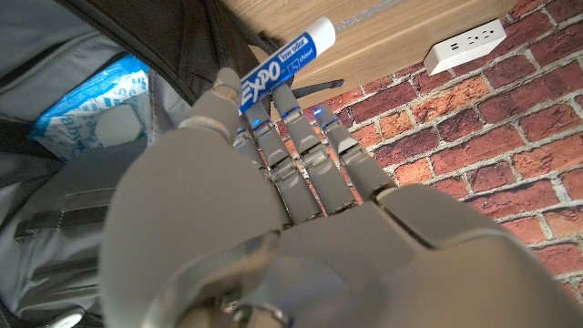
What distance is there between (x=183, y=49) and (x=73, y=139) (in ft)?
0.89

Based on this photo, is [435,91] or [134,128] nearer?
[134,128]

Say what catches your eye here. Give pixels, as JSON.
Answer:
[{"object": "white Expo marker", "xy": [283, 56]}]

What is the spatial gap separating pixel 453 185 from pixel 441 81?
0.871 feet

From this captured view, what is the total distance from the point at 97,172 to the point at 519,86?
2.913 feet

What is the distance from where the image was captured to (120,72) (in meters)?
0.25

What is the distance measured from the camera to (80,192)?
0.27 meters

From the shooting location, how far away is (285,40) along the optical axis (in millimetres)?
365

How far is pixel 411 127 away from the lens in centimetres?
57.9

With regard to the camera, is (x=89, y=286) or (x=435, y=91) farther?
(x=435, y=91)

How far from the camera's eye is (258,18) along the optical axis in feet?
1.02

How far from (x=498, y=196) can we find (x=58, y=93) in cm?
86.7

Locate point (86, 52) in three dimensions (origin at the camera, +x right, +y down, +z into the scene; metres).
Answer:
(-0.228, -0.122, 0.231)

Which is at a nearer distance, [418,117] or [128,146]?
[128,146]

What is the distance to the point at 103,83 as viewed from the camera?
254mm

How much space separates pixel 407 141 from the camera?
57.9cm

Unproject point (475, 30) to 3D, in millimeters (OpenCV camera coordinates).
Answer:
(444, -301, 478)

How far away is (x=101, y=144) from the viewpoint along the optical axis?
316 millimetres
